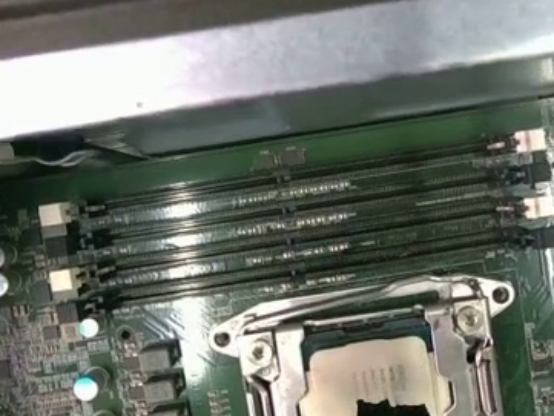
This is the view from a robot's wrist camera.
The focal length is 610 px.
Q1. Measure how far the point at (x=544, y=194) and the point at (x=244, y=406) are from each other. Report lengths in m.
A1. 0.122 m.

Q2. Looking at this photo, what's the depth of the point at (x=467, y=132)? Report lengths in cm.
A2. 19.6 cm.

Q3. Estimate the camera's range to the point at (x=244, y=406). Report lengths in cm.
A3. 21.1 cm.

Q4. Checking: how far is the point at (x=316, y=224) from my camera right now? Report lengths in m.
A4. 0.204 m.

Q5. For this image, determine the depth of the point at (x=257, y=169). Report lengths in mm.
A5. 206 mm.

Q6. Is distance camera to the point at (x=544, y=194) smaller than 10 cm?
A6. Nope.

